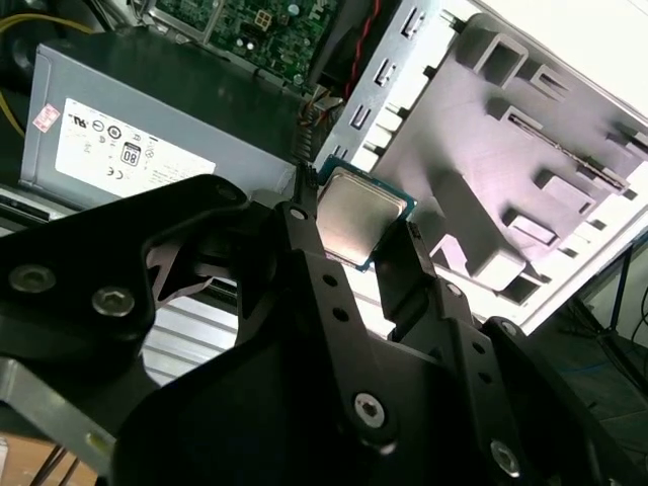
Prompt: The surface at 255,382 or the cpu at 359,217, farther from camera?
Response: The cpu at 359,217.

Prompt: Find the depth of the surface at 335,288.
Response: ~0.089 meters.

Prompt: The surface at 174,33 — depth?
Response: ~0.292 meters.

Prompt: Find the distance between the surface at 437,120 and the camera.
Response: ~0.353 meters.

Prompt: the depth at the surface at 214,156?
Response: ~0.212 meters.

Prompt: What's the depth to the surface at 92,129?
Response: ~0.204 meters.

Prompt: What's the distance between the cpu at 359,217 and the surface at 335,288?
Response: ~0.068 meters.

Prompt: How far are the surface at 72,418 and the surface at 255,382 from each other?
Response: ~0.028 meters.

